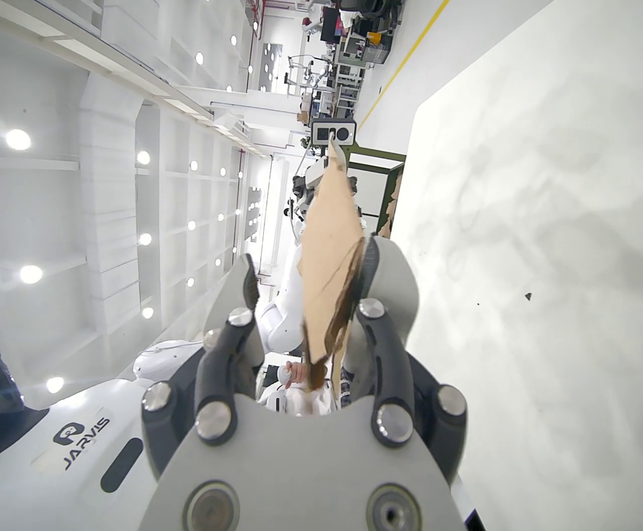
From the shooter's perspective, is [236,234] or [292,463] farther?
[236,234]

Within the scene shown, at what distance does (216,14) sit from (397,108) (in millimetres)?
5135

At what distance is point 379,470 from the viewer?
0.048 metres

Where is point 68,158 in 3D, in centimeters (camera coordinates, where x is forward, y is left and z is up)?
(311.0, 340.3, 131.3)

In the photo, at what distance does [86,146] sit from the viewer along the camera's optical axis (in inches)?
128.04

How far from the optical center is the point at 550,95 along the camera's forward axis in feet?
0.748

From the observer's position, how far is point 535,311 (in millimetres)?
231

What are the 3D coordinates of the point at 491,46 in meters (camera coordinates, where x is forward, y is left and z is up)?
(1.054, -0.874, 1.005)

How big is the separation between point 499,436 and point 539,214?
252 millimetres

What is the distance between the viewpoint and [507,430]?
0.239 metres

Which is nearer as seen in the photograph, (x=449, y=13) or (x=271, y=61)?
(x=449, y=13)

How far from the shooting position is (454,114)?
1.388ft

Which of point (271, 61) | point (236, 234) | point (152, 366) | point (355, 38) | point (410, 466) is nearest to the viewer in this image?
point (410, 466)

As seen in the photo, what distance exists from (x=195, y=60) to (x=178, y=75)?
619 millimetres

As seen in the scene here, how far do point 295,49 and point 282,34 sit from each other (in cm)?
53.4

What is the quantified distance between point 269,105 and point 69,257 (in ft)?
13.631

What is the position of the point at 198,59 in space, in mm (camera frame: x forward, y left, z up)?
(4504, 2256, 3817)

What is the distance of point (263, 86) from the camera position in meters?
5.800

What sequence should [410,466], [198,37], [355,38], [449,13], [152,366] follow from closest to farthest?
[410,466]
[152,366]
[449,13]
[355,38]
[198,37]

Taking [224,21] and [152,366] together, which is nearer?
[152,366]

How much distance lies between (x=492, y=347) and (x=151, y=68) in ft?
17.474

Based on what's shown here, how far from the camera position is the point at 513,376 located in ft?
0.805

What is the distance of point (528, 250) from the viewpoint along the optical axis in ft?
0.815
